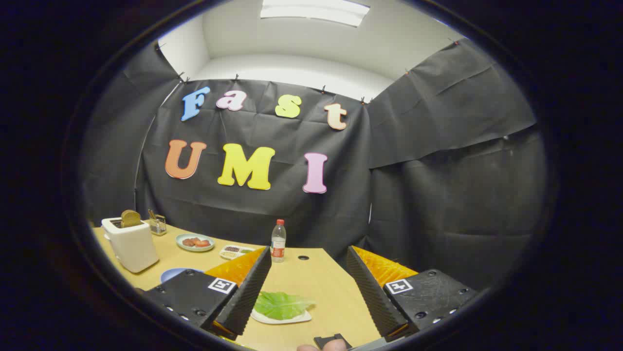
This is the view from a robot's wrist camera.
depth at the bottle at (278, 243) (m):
0.591
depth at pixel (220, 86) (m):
0.915
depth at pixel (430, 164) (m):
0.644
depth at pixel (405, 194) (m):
0.797
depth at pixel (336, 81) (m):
1.321
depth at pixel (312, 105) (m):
1.166
